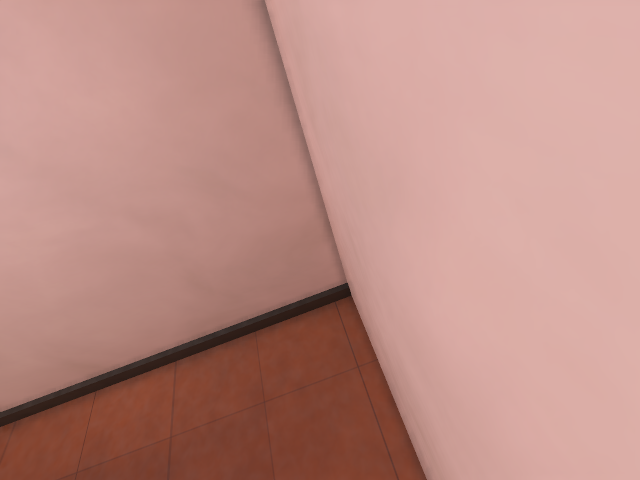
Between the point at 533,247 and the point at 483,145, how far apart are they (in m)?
0.03

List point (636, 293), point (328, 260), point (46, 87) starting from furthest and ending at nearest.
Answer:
point (328, 260) → point (46, 87) → point (636, 293)

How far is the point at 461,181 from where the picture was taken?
0.310 ft

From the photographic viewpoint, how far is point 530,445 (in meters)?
0.12

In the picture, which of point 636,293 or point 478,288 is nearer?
point 636,293

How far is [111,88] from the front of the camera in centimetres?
46.2

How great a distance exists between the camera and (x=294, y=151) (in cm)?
64.4

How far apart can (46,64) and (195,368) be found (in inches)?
44.18

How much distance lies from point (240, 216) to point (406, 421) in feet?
2.41

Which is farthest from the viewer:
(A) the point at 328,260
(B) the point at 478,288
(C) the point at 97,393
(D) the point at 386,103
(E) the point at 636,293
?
(C) the point at 97,393

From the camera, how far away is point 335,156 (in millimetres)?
322

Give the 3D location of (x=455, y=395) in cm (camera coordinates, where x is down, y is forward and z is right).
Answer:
(11.3, 19.6, 9.9)

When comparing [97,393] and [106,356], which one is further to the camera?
[97,393]

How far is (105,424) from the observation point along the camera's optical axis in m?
1.11

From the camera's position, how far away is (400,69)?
10.7cm

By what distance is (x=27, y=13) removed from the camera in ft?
1.24

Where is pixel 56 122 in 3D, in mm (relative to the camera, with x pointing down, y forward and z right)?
(-207, 476, -464)

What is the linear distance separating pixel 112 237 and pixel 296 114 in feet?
1.80

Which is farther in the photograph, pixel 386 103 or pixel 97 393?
pixel 97 393

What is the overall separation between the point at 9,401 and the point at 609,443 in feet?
5.97

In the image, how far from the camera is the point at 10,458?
1110 mm

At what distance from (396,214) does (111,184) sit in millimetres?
650

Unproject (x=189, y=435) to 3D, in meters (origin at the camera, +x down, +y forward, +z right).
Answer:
(0.735, 1.015, -0.491)
